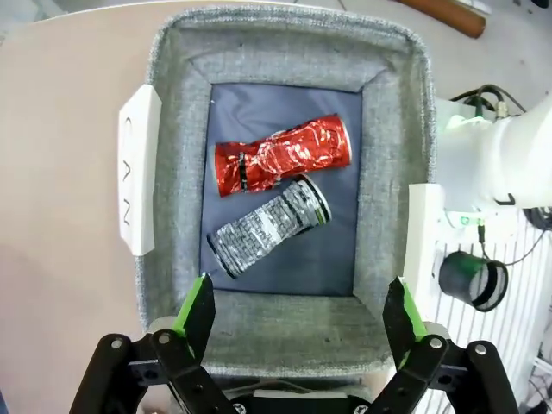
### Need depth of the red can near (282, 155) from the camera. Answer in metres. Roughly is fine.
I'd say 0.27 metres.

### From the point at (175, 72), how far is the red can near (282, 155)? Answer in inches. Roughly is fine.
~5 inches

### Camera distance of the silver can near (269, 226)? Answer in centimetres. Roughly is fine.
27 centimetres from the camera.

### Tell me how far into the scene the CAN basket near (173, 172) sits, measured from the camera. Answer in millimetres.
About 283 millimetres from the camera.

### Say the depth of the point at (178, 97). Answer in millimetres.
Depth: 273 millimetres.

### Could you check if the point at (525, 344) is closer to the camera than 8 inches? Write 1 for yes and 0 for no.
0

